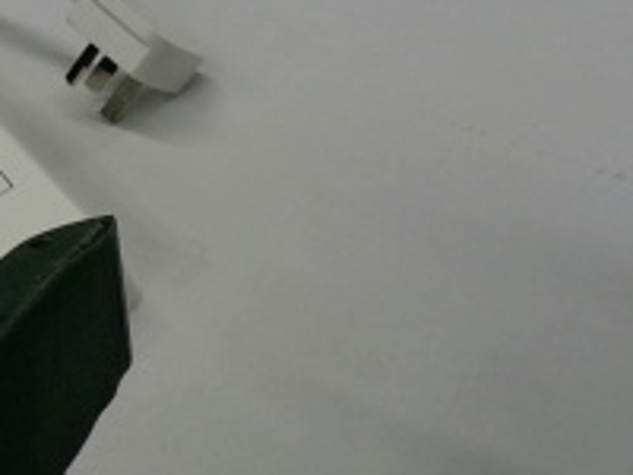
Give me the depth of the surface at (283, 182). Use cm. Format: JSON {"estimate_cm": 20.4}
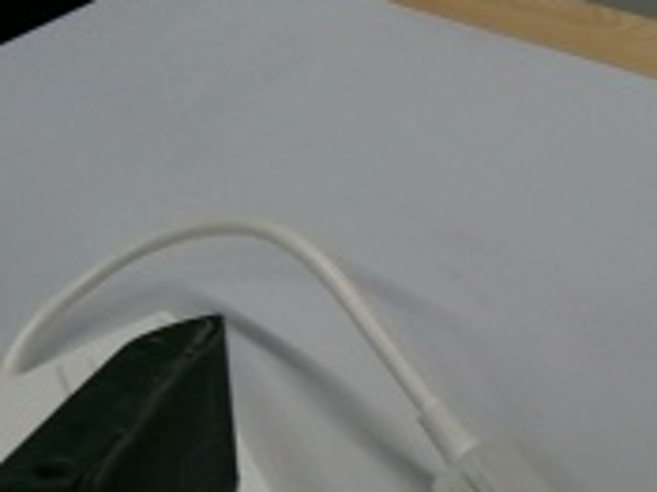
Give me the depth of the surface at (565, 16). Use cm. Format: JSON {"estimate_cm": 51.5}
